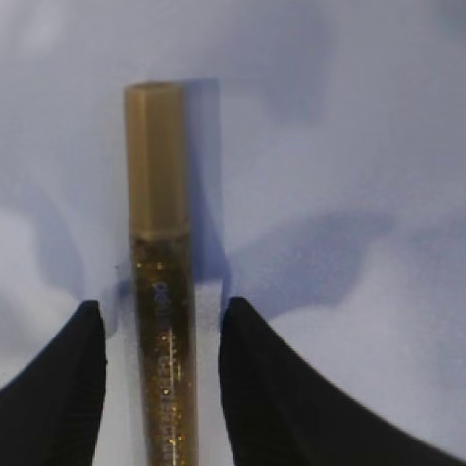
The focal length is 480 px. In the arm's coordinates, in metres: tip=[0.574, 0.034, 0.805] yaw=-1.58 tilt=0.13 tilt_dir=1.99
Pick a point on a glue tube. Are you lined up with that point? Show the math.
Glue tube: at (160, 290)
Where the gripper would land: (159, 313)
Gap right in the image ≈ 0.001 m
Gap up in the image ≈ 0.013 m
Image right, in the arm's axes = (cos(yaw), sin(yaw)) = (cos(-1.58), sin(-1.58)) = (-0.009, -1.000)
Image up, in the arm's axes = (-sin(yaw), cos(yaw)) = (1.000, -0.009)
Move = gap right * image right + gap up * image up = 0.001 * (-0.009, -1.000) + 0.013 * (1.000, -0.009) = (0.013, -0.001) m
Target = tip + move = (0.574, 0.034) + (0.013, -0.001) = (0.587, 0.033) m
Distance to move = sqrt(0.013^2 + (-0.001)^2) = 0.013 m
Lined up (within 0.02 m)? 0.013 < 0.02, so yes
